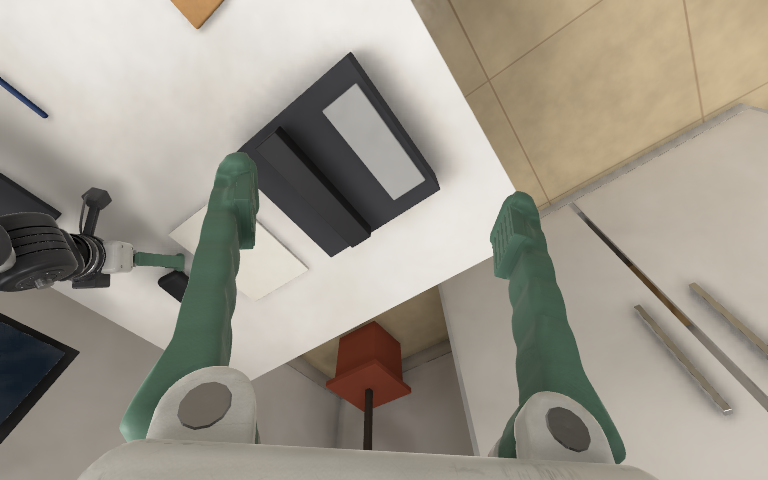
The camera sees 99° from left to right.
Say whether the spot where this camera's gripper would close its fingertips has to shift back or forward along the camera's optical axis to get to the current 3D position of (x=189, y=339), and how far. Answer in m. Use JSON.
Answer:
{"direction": "back", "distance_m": 0.097}

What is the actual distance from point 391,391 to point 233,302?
179.9 centimetres

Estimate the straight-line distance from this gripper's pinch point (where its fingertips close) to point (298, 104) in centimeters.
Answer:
33.5

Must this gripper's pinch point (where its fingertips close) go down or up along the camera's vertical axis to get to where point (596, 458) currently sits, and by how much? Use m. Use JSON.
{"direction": "down", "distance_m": 0.066}

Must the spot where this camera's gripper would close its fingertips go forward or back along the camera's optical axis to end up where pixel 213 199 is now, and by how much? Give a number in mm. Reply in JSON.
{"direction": "back", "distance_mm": 46}

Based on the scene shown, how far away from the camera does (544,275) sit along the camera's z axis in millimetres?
124

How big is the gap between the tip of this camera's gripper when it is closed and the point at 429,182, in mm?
353

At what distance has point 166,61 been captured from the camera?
467 mm

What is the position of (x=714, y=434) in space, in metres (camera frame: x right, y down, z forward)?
(0.697, 0.410, 0.697)

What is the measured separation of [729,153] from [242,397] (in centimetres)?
160.4

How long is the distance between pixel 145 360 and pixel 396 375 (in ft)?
3.75

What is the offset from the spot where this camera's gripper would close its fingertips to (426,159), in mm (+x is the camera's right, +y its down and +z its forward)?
(73, -114, 380)

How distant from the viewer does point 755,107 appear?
116.9 cm

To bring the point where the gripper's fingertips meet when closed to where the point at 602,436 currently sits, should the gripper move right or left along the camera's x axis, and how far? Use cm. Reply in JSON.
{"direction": "right", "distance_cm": 4.9}

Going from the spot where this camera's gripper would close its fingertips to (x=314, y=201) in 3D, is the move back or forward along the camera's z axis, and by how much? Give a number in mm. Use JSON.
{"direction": "forward", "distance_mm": 322}

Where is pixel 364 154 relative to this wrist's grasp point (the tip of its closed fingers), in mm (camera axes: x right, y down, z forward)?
(-27, -103, 307)

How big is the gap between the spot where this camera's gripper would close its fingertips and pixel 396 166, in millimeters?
331

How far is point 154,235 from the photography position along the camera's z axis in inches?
25.03

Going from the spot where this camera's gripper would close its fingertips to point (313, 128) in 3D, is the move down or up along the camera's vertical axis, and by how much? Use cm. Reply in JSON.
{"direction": "up", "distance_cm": 13.5}

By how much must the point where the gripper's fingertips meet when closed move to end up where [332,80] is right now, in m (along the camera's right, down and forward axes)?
(-0.066, -0.186, 0.254)
